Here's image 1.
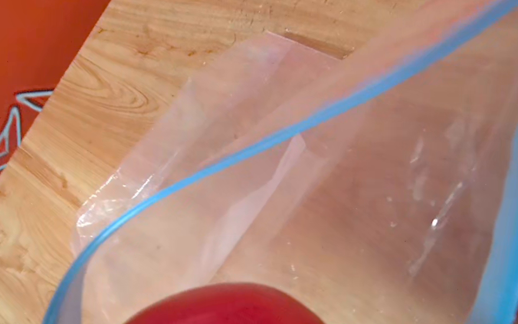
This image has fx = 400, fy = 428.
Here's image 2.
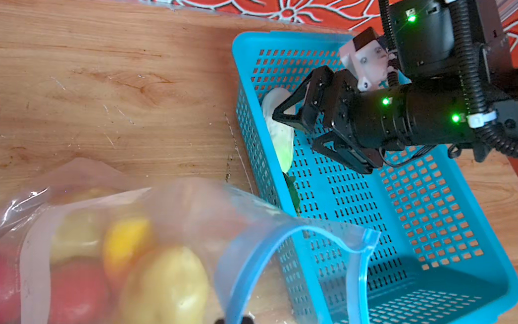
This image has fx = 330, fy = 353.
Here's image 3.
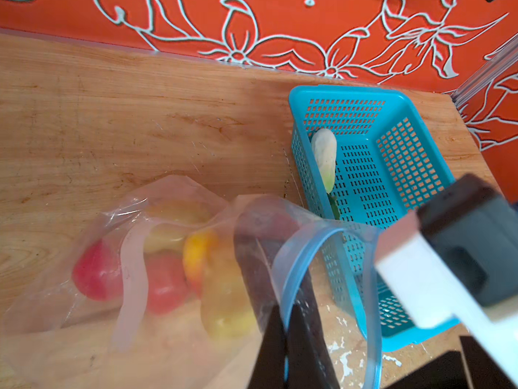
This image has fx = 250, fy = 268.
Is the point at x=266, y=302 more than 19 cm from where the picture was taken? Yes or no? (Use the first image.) no
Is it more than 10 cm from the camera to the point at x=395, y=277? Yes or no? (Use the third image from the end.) yes
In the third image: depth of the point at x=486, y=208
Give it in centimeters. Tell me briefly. Depth: 6.9 cm.
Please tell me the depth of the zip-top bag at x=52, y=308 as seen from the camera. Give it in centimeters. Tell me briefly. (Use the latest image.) Around 30.8 cm.
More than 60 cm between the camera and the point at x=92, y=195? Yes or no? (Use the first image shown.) no
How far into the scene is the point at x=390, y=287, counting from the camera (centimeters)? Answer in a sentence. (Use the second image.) It's roughly 45.4 cm from the lens.
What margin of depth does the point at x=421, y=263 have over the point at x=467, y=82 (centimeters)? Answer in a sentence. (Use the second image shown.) The point at x=421, y=263 sits 22.1 cm further back.
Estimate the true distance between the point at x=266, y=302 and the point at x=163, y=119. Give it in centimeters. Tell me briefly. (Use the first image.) Straight line: 34.2 cm.
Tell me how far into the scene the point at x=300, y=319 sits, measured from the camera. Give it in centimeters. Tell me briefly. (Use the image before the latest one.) Somewhere near 38.4 cm.
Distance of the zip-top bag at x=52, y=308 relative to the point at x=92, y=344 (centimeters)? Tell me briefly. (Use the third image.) Estimated: 5.8 cm.
